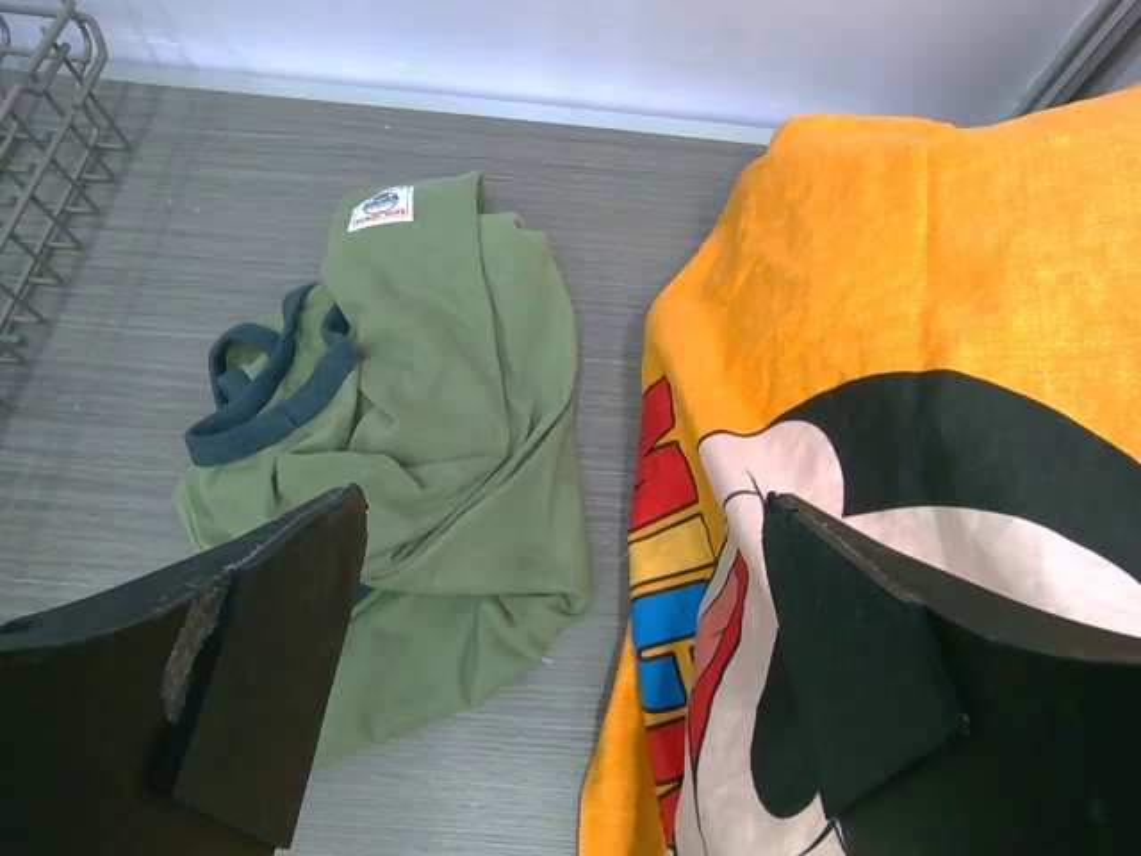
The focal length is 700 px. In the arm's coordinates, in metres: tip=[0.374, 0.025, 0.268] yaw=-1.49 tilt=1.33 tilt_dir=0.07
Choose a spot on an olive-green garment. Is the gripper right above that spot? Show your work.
Olive-green garment: at (425, 393)
Where the gripper would land: (549, 663)
Gap right in the picture ≈ -0.069 m
Gap up in the picture ≈ 0.128 m
Picture right, in the arm's axes = (cos(yaw), sin(yaw)) = (cos(-1.49), sin(-1.49)) = (0.081, -0.997)
Picture up, in the arm's axes = (-sin(yaw), cos(yaw)) = (0.997, 0.081)
Move = gap right · picture right + gap up · picture up = -0.069 · (0.081, -0.997) + 0.128 · (0.997, 0.081) = (0.122, 0.079) m
Target = tip + move = (0.374, 0.025) + (0.122, 0.079) = (0.496, 0.104) m
Distance to move = √(0.122² + 0.079²) = 0.145 m
Lined up (within 0.02 m)? 0.145 ≥ 0.02, so no
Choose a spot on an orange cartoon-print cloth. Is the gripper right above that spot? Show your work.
Orange cartoon-print cloth: at (897, 339)
Where the gripper would land: (549, 663)
Gap right in the picture ≈ 0.130 m
Gap up in the picture ≈ 0.098 m
Picture right, in the arm's axes = (cos(yaw), sin(yaw)) = (cos(-1.49), sin(-1.49)) = (0.081, -0.997)
Picture up, in the arm's axes = (-sin(yaw), cos(yaw)) = (0.997, 0.081)
Move = gap right · picture right + gap up · picture up = 0.130 · (0.081, -0.997) + 0.098 · (0.997, 0.081) = (0.108, -0.122) m
Target = tip + move = (0.374, 0.025) + (0.108, -0.122) = (0.482, -0.097) m
Distance to move = √(0.108² + (-0.122)²) = 0.163 m
Lined up (within 0.02 m)? 0.163 ≥ 0.02, so no
